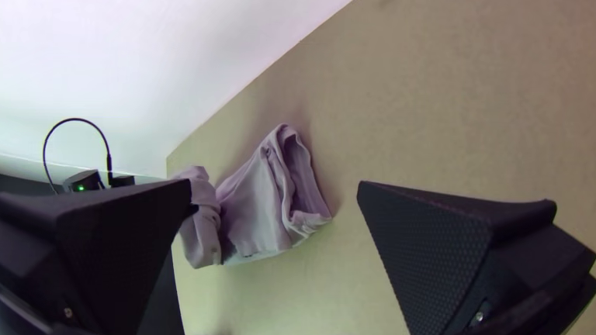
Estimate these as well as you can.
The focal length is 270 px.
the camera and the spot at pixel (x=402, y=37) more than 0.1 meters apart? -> Yes
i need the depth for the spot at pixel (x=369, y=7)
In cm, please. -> 30.5 centimeters
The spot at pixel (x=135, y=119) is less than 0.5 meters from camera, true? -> No
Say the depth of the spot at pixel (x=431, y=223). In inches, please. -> 2.6 inches
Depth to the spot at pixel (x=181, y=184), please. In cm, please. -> 9.8 centimeters
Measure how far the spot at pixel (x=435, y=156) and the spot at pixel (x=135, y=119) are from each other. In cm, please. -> 70.6 centimeters
